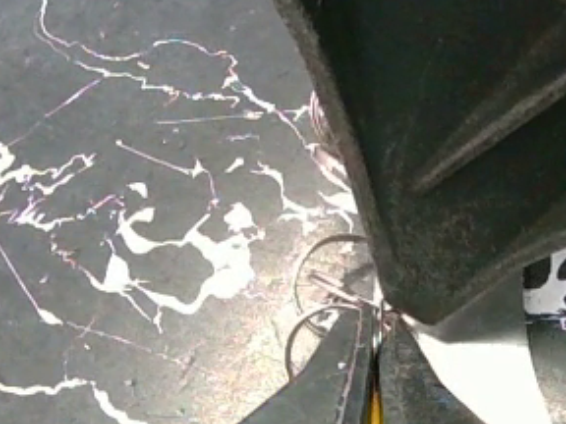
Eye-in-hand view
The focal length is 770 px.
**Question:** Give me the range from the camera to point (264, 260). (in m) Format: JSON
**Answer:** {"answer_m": 0.187}

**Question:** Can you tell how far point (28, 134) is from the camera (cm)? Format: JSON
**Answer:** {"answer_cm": 22.9}

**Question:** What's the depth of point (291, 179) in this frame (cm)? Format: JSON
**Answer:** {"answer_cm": 19.5}

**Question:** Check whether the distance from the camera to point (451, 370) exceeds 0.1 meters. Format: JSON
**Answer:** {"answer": true}

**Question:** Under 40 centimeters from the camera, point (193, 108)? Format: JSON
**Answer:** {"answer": true}

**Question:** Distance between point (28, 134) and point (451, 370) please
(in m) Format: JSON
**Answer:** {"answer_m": 0.139}

